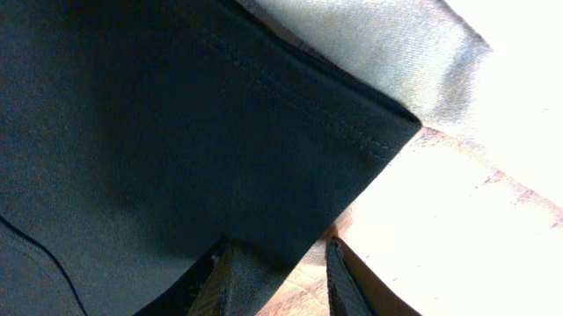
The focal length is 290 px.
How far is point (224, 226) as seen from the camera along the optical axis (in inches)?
3.54

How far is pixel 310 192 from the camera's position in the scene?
0.083 m

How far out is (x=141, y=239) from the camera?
95mm

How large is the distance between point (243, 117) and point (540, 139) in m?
0.074

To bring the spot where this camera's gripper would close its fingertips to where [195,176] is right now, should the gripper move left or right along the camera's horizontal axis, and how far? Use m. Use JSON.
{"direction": "left", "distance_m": 0.024}

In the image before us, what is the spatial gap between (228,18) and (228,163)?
0.038 meters

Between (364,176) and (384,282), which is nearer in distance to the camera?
(364,176)

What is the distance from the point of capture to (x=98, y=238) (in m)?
0.096

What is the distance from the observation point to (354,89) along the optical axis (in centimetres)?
6.9

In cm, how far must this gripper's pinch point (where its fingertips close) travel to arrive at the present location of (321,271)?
1.6

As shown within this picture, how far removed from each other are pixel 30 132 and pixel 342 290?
0.100 metres

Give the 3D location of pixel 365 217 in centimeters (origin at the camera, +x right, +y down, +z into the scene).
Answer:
(2.8, 1.9, 9.1)

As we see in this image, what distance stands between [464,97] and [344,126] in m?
0.027

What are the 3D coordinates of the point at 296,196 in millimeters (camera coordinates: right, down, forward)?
(5, 12, 84)

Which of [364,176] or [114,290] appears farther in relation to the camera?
[114,290]

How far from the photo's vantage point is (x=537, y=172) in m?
0.076

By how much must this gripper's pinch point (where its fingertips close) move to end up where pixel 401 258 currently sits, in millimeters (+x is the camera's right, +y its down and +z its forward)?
(41, -1, 0)

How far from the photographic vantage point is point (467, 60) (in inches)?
2.33

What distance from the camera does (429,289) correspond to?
99 millimetres

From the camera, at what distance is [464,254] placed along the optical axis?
0.093m

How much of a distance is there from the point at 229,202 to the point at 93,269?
0.060m

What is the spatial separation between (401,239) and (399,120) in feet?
0.144

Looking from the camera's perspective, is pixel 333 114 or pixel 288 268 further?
pixel 288 268

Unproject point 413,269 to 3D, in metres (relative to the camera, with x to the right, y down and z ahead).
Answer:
(0.046, 0.039, 0.096)
